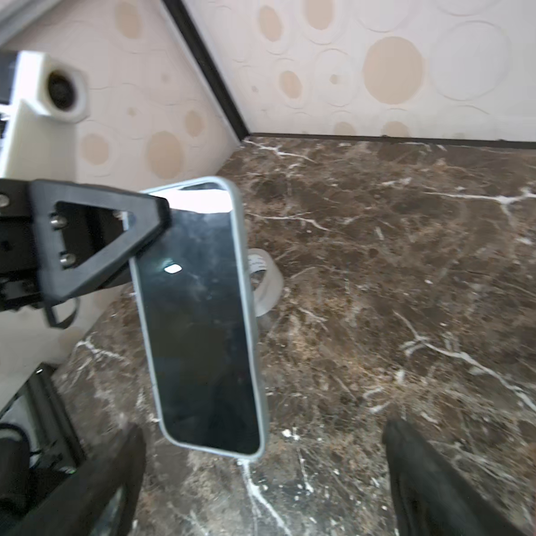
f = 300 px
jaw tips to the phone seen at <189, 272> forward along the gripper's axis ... 84 mm
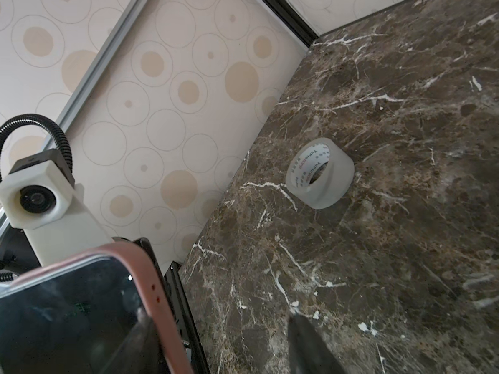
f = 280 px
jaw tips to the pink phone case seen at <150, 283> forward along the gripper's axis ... 12 mm
